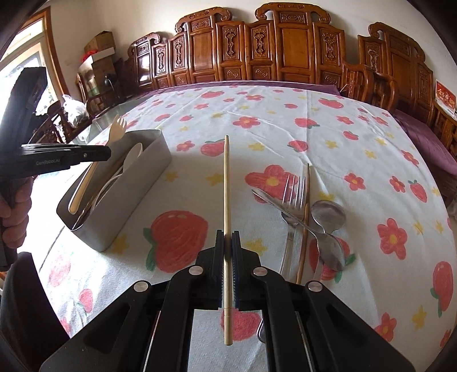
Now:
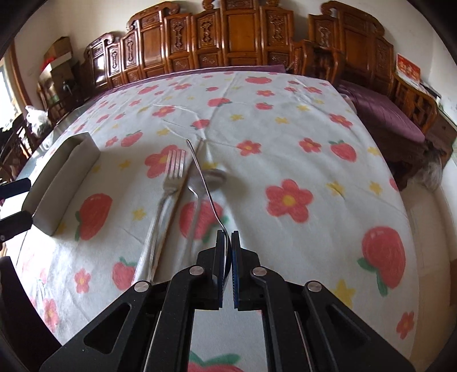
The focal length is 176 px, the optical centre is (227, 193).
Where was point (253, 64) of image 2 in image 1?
[306, 81]
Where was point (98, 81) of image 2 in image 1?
[141, 80]
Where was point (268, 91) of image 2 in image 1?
[346, 118]
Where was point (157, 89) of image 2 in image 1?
[225, 96]
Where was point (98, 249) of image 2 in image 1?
hidden
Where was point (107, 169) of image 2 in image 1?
[189, 181]
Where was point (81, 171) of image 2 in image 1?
[149, 176]
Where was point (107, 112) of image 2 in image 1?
[166, 111]
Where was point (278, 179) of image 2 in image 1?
[384, 218]
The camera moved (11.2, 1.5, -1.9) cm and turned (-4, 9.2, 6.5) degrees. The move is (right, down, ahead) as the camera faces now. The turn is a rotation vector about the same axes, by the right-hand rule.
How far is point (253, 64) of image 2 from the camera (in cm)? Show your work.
Match in image 1: (306, 81)
Lens distortion: too large to triangulate
Estimated depth ≈ 94.4 cm
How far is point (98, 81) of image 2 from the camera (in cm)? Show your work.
Match in image 1: (141, 80)
Lens distortion: too large to triangulate
Estimated depth ≈ 116.9 cm
